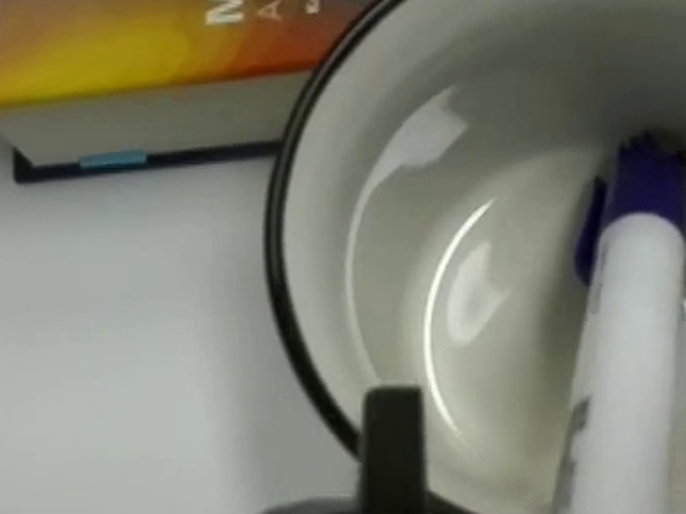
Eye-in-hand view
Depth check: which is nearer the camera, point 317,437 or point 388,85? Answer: point 388,85
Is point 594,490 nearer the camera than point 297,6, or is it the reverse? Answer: point 594,490
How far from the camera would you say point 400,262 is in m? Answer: about 0.211 m
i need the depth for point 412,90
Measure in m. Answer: about 0.199 m
